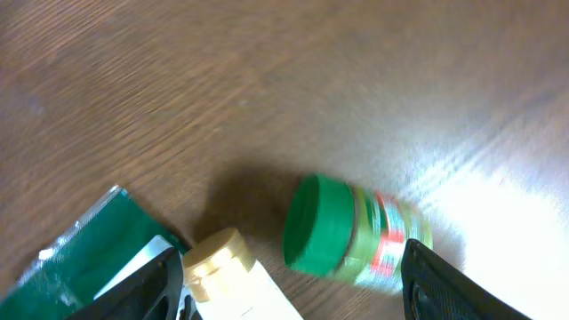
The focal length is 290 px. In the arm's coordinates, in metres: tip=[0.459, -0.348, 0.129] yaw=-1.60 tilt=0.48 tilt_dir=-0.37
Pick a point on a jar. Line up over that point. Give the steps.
Jar: at (350, 226)
Spot straight below the gripper: (254, 201)
Offset right in the picture ≈ 0.053 m
Offset up in the picture ≈ -0.006 m
Picture right, in the arm's axes = (cos(yaw), sin(yaw)) = (cos(-1.60), sin(-1.60)) = (-0.029, -1.000)
Picture up, in the arm's axes = (-sin(yaw), cos(yaw)) = (1.000, -0.029)
Move = offset right * picture right + offset up * picture up = 0.053 * (-0.029, -1.000) + (-0.006) * (1.000, -0.029) = (-0.008, -0.053) m
Goal = tip + move = (0.459, -0.348) + (-0.008, -0.053) = (0.451, -0.401) m
Distance to move = sqrt((-0.008)^2 + (-0.053)^2) = 0.054 m
Lined up before the move (within 0.02 m)? 0.054 >= 0.02, so no
